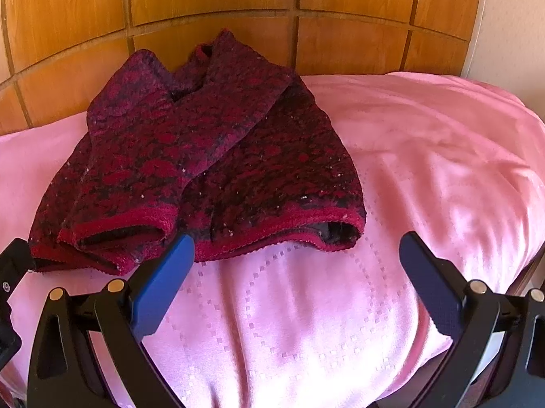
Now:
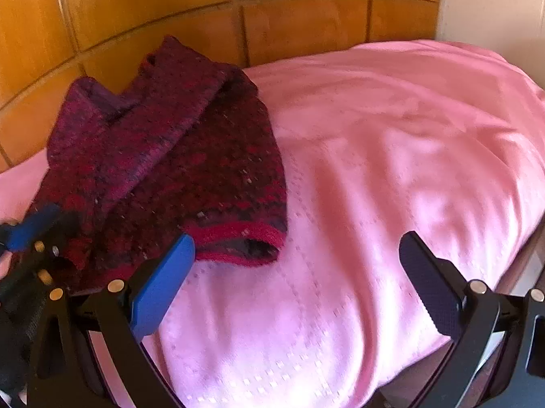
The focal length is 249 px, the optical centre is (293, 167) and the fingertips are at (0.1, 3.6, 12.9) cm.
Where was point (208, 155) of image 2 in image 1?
[282, 149]
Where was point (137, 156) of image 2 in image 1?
[215, 137]
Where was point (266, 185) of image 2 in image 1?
[350, 181]
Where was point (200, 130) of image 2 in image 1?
[269, 126]
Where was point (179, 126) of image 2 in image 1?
[252, 117]
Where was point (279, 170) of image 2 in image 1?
[354, 171]
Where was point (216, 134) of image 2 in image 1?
[287, 131]
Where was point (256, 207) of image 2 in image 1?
[350, 197]
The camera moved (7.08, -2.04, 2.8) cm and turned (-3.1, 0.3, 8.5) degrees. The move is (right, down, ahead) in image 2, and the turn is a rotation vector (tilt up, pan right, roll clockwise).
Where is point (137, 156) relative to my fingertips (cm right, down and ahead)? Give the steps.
In image 1: (215, 137)
Lens distortion: too large to triangulate
Depth ≈ 21.5 cm
Right of the camera ≈ -15.6 cm
Down from the camera ≈ -1.1 cm
Offset = (right, down, depth) - fingertips = (-15.6, -1.1, 21.5) - (0.1, 3.6, 12.9) = (-15.7, -4.7, 8.6) cm
Between the fingers? no
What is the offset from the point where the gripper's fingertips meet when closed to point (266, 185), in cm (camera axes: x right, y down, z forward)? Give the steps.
In image 1: (350, 181)
Lens distortion: small
Corrected for the turn = (350, 181) rotated by (3.1, -0.3, -8.5) degrees = (349, 159)
Parallax in x = 349 - 266 = 83 px
Pixels from centre = 349 - 293 = 56 px
Depth = (focal length · move right - pixels from centre · move ahead) / parallax = (249 · 7.08 - 56 · 2.8) / 83 = (1762.92 - 156.8) / 83 = 1606.12 / 83 = 19.4 cm
Right of the camera = (x - centre x) · depth / focal length = (266 - 293) · 19.4 / 249 = -2.1 cm
Down from the camera = (y - centre y) · depth / focal length = (185 - 167) · 19.4 / 249 = 1.4 cm
Offset = (right, down, depth) - fingertips = (-2.1, 1.4, 19.4) - (0.1, 3.6, 12.9) = (-2.2, -2.2, 6.5) cm
Between the fingers? no
